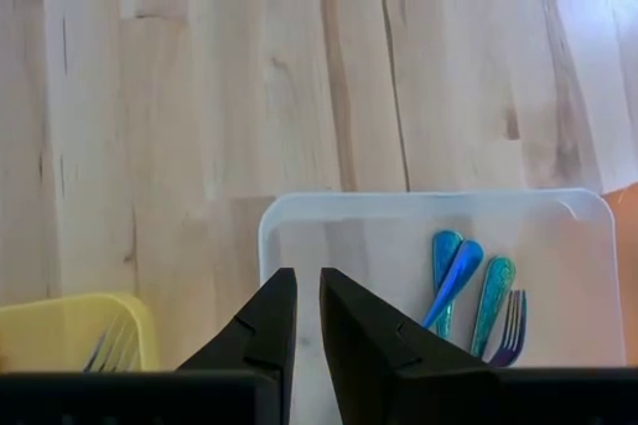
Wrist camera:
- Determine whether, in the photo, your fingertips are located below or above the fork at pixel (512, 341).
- above
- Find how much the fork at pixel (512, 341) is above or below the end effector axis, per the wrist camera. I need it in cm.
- down 10.6 centimetres
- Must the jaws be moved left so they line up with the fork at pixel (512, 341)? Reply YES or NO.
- NO
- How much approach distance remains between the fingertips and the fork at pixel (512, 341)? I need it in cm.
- roughly 11.6 centimetres
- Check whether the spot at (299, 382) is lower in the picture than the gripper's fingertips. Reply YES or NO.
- YES
